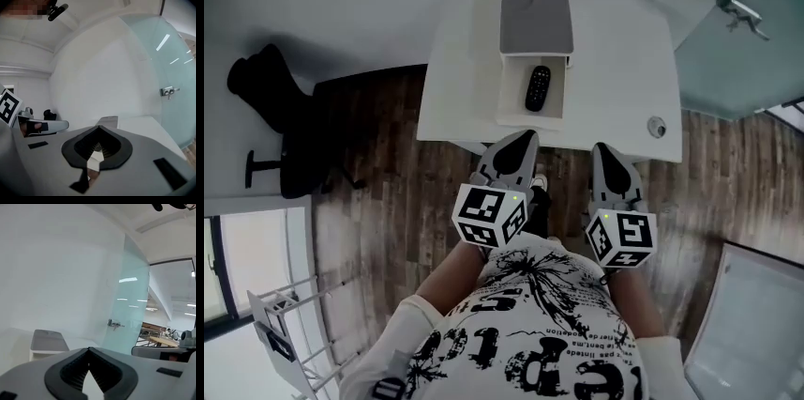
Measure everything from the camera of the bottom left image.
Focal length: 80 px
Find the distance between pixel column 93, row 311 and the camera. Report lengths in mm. Approximately 800 mm
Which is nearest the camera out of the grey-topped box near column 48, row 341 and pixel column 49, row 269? The grey-topped box near column 48, row 341
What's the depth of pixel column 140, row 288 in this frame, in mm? Approximately 1202 mm
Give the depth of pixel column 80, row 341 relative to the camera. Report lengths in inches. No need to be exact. Approximately 25 in
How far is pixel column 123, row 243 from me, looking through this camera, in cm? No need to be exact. Approximately 98 cm
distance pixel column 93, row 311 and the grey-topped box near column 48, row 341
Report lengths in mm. Approximately 527 mm
